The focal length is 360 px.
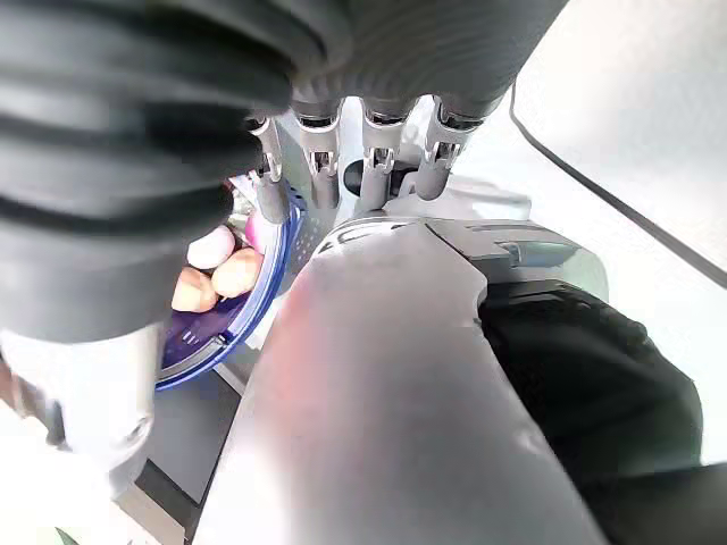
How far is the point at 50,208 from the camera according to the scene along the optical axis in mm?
49

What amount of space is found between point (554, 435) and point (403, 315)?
2.30 inches

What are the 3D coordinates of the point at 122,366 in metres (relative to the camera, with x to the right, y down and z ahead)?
(-0.044, 0.015, 0.071)

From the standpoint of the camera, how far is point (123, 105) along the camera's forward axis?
0.146 ft

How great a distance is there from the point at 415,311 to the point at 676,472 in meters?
0.05

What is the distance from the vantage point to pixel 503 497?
0.209ft

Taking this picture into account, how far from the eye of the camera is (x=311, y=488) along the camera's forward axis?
7.3 centimetres

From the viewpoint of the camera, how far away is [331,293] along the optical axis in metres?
0.07

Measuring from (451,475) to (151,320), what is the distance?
0.211ft

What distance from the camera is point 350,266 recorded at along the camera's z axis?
0.256 feet

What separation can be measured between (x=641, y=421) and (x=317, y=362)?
0.09 meters

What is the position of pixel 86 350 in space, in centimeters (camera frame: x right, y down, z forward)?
(-4.8, 1.1, 6.6)

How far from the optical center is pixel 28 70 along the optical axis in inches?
1.54

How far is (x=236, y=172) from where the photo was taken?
0.06 m

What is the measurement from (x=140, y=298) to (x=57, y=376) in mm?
22

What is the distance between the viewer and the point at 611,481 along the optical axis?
66mm

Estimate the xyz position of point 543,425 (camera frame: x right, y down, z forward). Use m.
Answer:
(0.050, 0.035, 0.093)

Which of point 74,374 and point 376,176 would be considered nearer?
point 74,374

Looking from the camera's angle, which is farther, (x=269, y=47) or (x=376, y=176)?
(x=376, y=176)

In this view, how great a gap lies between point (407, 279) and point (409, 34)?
44mm
